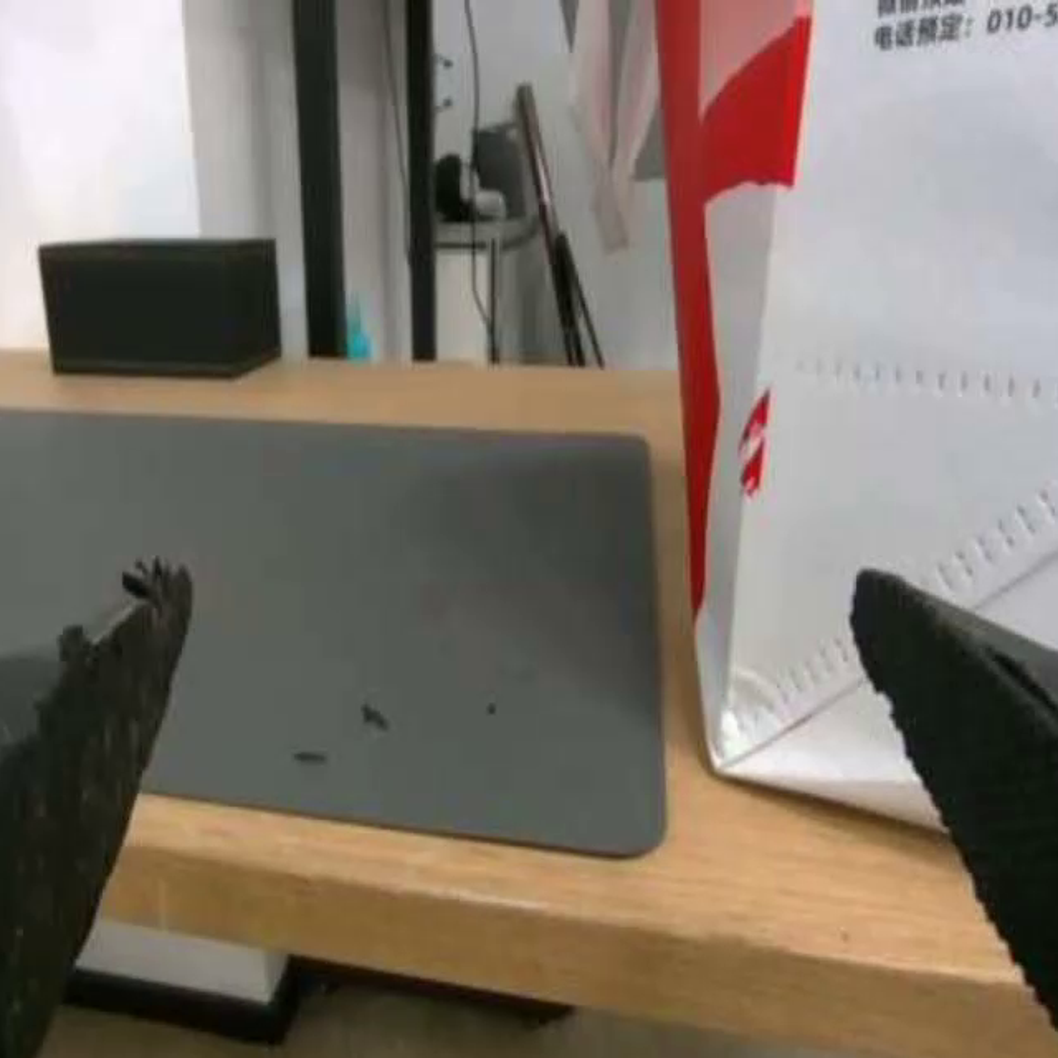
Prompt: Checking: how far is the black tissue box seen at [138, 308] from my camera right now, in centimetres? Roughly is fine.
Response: 79 centimeters

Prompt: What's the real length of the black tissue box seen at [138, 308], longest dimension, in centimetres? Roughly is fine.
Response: 23 centimeters

